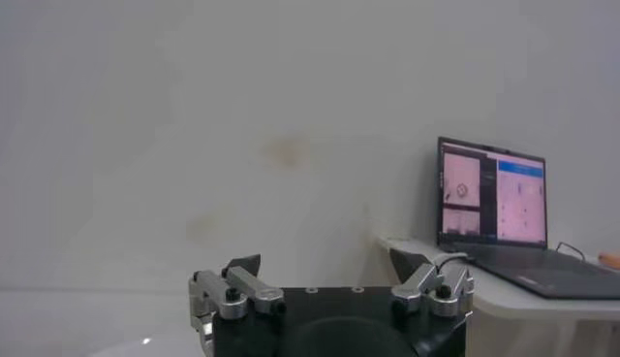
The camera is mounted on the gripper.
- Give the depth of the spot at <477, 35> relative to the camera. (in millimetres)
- 783 millimeters
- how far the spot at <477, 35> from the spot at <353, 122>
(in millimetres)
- 396 millimeters
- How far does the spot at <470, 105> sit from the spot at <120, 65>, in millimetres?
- 786 millimeters
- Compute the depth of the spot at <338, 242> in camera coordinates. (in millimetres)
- 750 millimeters
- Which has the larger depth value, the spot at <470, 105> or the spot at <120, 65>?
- The spot at <470, 105>
